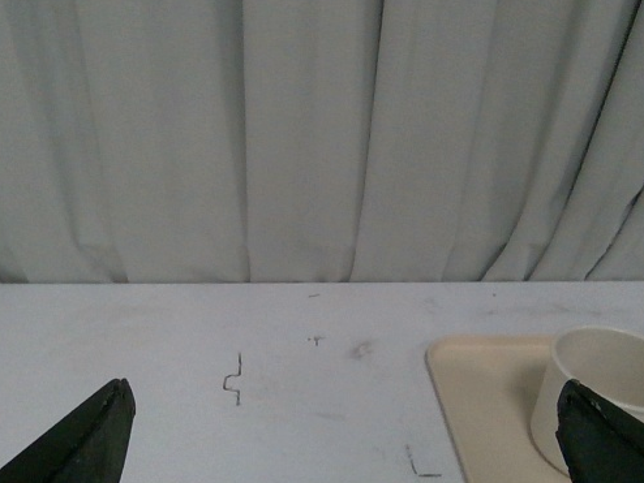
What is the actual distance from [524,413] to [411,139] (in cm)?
26.4

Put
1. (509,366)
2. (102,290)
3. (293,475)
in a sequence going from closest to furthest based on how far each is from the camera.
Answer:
(293,475), (509,366), (102,290)

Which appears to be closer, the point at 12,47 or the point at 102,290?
the point at 12,47

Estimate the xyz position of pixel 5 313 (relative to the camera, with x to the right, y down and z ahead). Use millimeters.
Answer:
(-346, 78, 542)

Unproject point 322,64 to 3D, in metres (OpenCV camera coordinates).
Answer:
(0.000, -0.154, 0.464)

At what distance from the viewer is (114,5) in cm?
42.6

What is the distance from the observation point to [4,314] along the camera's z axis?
0.539 metres

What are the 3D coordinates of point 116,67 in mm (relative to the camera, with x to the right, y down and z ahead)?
(-179, -152, 450)

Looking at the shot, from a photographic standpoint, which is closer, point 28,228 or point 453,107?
point 453,107

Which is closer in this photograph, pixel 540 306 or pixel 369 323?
pixel 369 323

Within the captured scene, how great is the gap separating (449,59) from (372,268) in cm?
23.8

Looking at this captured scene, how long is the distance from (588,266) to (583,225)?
7.1 centimetres

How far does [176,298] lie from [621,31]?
1.655 feet

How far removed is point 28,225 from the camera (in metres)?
0.531

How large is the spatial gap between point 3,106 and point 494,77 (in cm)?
44.6

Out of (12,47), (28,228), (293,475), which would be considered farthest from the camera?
(28,228)

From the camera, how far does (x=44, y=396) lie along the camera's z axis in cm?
43.3

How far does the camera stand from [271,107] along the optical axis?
0.479m

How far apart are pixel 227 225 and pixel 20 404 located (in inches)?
10.22

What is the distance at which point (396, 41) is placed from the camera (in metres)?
0.453

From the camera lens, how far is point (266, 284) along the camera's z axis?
2.009ft

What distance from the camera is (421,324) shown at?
1.809ft

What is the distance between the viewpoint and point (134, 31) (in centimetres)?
43.8
